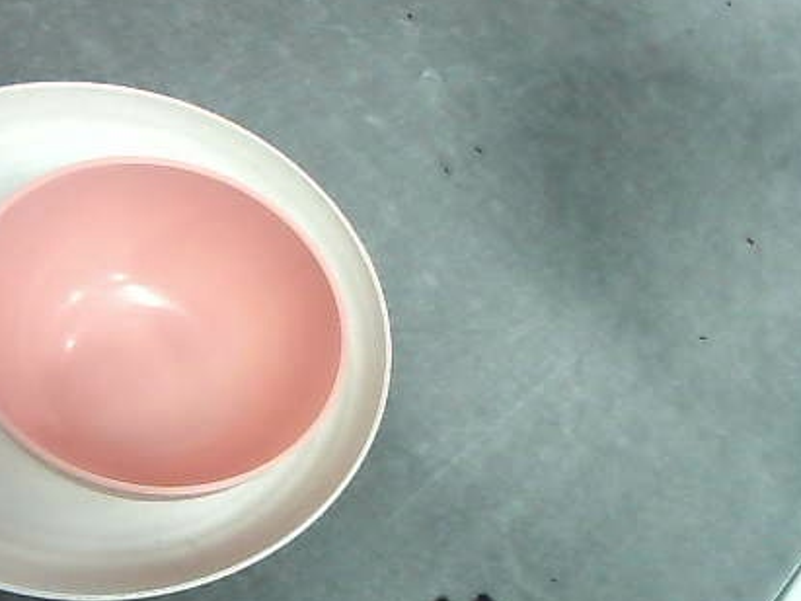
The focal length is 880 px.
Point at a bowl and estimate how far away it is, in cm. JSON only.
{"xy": [149, 336], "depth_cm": 32.8}
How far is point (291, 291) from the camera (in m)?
0.32
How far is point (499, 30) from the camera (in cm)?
48.5
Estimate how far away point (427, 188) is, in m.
0.42
